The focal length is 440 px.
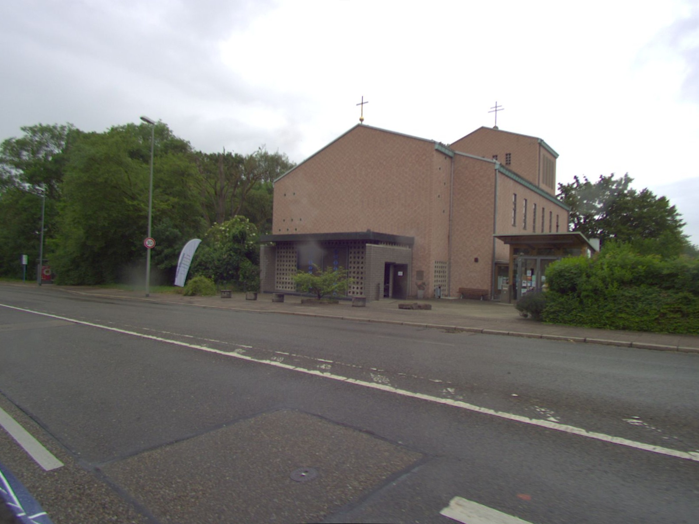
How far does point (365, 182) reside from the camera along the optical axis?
3098 cm

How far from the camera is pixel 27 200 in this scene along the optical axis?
53008 mm

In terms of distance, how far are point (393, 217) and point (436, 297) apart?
5.97 meters

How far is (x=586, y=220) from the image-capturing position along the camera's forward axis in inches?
2166

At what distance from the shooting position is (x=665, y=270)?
40.7 feet

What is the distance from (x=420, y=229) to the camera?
28.1m

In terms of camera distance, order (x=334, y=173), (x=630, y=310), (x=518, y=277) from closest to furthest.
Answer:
(x=630, y=310), (x=518, y=277), (x=334, y=173)

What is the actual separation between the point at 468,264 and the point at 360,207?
27.7ft

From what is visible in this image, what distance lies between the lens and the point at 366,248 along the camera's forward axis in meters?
24.8

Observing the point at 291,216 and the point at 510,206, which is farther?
the point at 291,216

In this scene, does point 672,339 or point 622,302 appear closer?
point 672,339

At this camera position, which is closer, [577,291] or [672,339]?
[672,339]

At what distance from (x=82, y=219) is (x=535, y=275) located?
32183 millimetres

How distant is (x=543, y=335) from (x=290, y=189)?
27.6 meters

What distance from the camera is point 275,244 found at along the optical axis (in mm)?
33866

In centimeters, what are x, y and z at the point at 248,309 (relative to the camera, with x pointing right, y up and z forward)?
(-436, -201, 1885)

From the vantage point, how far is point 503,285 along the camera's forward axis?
28.1m

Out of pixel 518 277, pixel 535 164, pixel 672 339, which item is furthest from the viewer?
pixel 535 164

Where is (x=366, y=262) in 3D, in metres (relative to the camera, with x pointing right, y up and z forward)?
(0.98, -0.04, 24.79)

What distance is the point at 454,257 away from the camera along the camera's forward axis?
2930cm

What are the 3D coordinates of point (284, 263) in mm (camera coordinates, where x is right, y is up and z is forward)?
(-4566, -71, 30624)

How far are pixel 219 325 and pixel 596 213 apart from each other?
178 ft

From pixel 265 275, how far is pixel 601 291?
2211 centimetres
